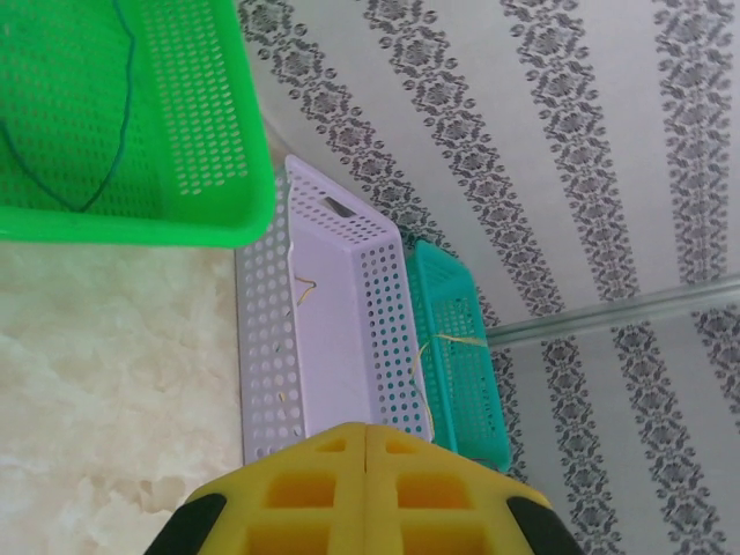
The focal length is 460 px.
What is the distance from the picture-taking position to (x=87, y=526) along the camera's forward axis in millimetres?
285

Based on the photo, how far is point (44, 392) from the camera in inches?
11.20

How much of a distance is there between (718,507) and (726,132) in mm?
536

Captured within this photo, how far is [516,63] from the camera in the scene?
52.9 cm

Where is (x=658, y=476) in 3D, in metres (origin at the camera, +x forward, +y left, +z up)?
(0.723, -0.476, -0.314)

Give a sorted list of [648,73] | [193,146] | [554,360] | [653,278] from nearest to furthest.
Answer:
[193,146] → [648,73] → [653,278] → [554,360]

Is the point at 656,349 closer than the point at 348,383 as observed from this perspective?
No

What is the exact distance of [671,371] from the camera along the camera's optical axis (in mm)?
792

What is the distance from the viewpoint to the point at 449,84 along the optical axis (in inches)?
21.93

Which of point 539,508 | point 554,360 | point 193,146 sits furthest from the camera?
point 554,360

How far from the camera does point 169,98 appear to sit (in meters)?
0.405

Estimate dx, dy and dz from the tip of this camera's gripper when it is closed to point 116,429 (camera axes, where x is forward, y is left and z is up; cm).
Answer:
(22.3, 17.4, -7.0)

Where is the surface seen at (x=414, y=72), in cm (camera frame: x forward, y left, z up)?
(54.6, -6.3, 25.2)

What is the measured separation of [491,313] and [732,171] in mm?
463

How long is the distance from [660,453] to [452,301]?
16.52 inches

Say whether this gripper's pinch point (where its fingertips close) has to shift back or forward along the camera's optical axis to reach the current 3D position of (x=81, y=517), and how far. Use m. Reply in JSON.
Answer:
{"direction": "forward", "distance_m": 0.190}

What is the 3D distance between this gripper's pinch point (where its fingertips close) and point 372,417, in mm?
534

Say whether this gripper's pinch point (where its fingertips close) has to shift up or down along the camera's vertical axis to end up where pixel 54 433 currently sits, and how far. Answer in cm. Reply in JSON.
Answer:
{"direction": "down", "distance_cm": 6.1}

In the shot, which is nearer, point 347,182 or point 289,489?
point 289,489

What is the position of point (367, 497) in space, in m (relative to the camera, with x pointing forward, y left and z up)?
(0.064, -0.001, -0.031)

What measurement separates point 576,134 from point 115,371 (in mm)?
597

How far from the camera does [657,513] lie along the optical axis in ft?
2.291

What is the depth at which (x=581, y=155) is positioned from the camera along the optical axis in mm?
626

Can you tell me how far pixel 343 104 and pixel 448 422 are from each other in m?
0.428

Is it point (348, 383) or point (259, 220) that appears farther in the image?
point (348, 383)

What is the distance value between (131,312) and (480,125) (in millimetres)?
477

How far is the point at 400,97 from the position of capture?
1.883 ft
